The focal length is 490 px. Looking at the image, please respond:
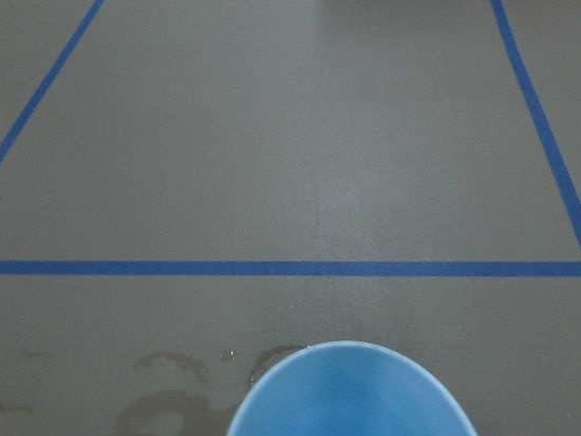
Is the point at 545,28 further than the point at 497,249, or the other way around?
the point at 545,28

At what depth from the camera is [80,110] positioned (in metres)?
0.400

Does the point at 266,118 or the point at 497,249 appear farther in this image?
the point at 266,118

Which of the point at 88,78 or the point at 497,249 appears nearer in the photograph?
the point at 497,249

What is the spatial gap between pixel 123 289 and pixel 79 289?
0.027 meters

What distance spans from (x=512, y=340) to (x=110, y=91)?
35.3cm

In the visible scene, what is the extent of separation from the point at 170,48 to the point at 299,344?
0.313 metres

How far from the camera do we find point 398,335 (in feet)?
0.829

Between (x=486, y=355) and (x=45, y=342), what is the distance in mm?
233

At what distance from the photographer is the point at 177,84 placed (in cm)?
41.2

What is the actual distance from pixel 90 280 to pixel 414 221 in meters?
0.197

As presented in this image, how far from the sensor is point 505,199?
30.5 cm

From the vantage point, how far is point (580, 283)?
0.263 m

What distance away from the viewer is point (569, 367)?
23.5 cm

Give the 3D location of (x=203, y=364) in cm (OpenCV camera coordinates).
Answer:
(-4.5, 7.5, 25.2)

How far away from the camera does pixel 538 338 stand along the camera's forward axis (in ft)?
0.804

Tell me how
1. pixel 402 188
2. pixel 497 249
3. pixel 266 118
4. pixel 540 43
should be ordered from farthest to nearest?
1. pixel 540 43
2. pixel 266 118
3. pixel 402 188
4. pixel 497 249

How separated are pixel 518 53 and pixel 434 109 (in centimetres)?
10.4

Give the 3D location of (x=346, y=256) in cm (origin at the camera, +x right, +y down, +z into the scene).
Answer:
(3.3, 2.3, 28.7)

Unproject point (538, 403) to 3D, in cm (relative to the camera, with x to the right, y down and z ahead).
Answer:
(11.7, 8.7, 22.5)

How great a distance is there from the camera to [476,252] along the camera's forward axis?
0.281 m

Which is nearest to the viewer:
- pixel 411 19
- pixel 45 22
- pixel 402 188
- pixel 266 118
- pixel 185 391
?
pixel 185 391

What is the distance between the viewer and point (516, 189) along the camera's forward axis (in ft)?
1.014
